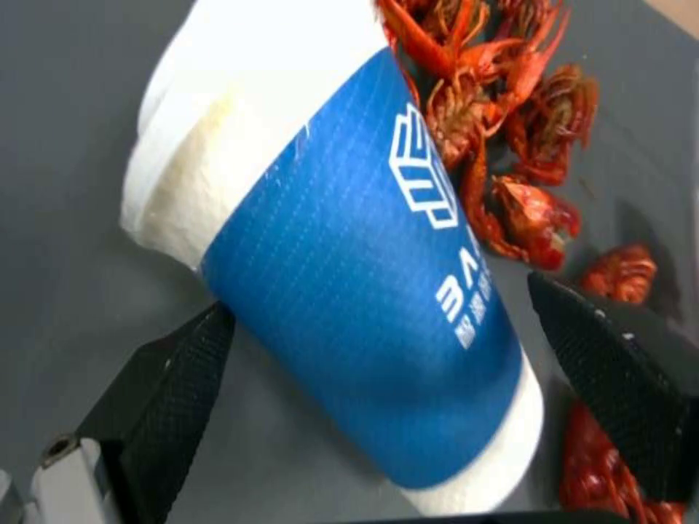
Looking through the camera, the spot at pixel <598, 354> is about 9 cm away.
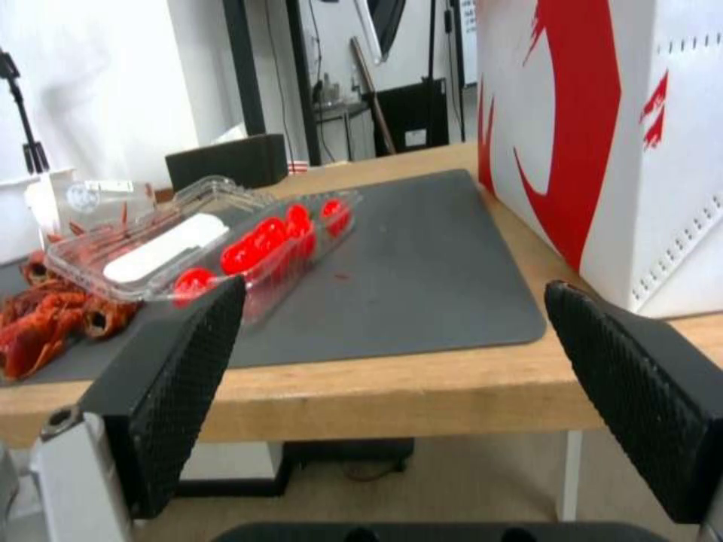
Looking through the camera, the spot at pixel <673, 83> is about 18 cm away.
